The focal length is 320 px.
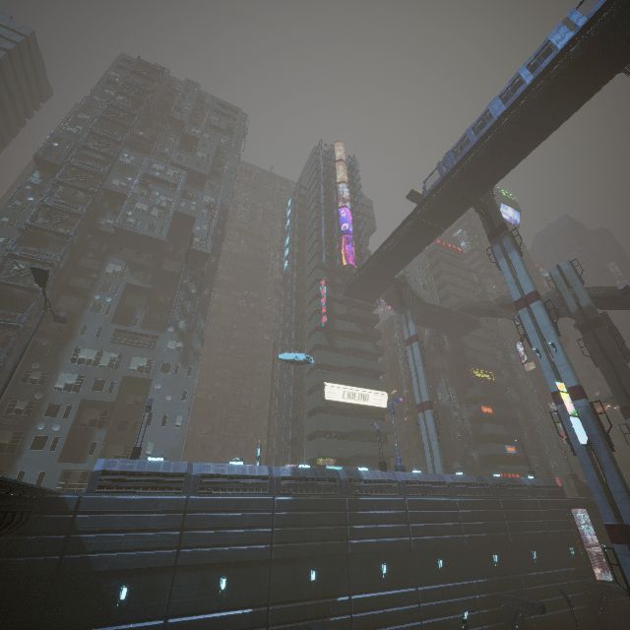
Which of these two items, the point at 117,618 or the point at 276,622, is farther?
the point at 276,622

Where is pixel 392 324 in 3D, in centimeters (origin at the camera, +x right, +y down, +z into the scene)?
(1670, 202, 6806)

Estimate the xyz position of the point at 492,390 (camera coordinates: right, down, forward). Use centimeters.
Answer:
(3092, 1310, 5481)

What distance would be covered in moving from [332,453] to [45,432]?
29.7 m

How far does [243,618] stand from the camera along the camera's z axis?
750 inches

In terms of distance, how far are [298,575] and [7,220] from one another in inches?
1929

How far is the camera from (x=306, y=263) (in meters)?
58.3

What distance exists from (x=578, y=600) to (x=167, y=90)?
96.4 meters

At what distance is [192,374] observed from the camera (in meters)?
38.5

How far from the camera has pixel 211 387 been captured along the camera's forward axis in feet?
208

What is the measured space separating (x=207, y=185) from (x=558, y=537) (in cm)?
6394

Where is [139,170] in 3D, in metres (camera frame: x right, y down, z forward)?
(-25.73, -21.12, 46.12)

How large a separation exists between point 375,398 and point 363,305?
655 inches

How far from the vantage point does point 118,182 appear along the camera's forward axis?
4372 centimetres

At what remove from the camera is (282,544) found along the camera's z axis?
71.5 feet

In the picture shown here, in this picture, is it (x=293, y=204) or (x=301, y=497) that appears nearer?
(x=301, y=497)

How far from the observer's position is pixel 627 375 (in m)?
30.0

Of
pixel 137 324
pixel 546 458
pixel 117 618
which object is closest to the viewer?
pixel 117 618

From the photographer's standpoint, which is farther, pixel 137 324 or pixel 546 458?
pixel 546 458

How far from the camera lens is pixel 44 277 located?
23.0m

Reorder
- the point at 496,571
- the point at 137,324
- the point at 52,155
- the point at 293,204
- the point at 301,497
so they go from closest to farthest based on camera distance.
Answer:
1. the point at 301,497
2. the point at 496,571
3. the point at 137,324
4. the point at 52,155
5. the point at 293,204

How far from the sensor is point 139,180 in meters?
44.9

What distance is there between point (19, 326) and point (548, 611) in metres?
56.3
